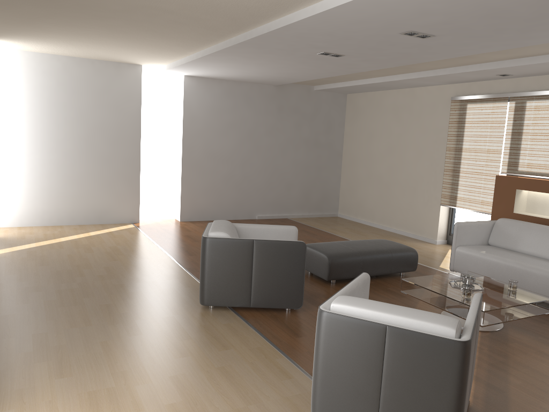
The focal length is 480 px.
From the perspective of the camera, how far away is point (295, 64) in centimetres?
623

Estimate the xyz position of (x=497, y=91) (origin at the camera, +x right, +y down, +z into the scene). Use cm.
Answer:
(310, -159, 661)

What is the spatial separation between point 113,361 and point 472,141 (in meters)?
5.84

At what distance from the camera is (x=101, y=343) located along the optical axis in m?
3.42

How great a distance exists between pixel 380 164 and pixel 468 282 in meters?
4.70

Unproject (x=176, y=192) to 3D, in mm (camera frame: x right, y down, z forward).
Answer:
(-1754, -235, 8521)

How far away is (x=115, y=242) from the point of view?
655cm

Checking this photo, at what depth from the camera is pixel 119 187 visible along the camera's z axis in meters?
7.80

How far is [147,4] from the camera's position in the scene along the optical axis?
404 centimetres

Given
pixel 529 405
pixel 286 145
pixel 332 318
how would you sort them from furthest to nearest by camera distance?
1. pixel 286 145
2. pixel 529 405
3. pixel 332 318

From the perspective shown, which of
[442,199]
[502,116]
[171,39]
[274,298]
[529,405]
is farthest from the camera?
[442,199]

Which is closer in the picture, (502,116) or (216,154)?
(502,116)

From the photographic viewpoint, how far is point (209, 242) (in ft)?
13.3

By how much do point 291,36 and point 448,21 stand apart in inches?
58.0

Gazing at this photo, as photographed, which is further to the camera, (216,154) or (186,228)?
(216,154)

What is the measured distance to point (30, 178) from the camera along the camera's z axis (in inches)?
282

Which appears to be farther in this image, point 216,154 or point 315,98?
point 315,98

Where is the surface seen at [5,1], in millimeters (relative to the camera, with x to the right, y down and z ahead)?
(-2387, -1807, 4212)

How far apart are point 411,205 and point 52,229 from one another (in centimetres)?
576

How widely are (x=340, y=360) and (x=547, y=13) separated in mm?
2862

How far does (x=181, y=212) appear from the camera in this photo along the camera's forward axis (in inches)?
329

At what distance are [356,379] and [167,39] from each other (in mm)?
4508

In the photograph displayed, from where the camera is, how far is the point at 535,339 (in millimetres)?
3928
